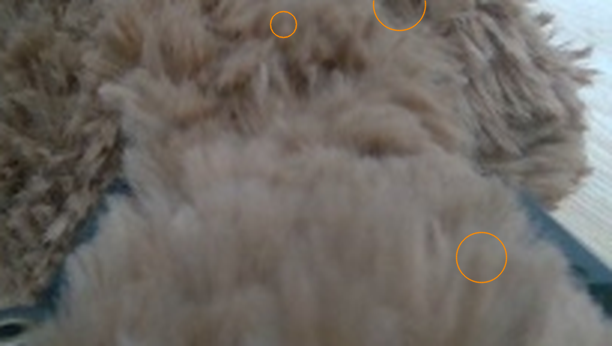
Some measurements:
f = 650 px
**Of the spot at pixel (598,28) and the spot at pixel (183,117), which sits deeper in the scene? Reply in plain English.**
Of the two, the spot at pixel (598,28) and the spot at pixel (183,117), the farther is the spot at pixel (598,28).

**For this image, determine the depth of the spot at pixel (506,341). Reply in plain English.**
From the lens, the spot at pixel (506,341) is about 6.9 cm away.

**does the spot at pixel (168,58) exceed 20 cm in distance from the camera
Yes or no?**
No

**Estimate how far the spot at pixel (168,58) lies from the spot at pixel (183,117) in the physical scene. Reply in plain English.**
The distance separating the spot at pixel (183,117) and the spot at pixel (168,58) is roughly 1.1 cm.

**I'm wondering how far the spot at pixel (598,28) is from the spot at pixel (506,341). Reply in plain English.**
A string stretched from the spot at pixel (506,341) to the spot at pixel (598,28) would measure 27.2 cm.

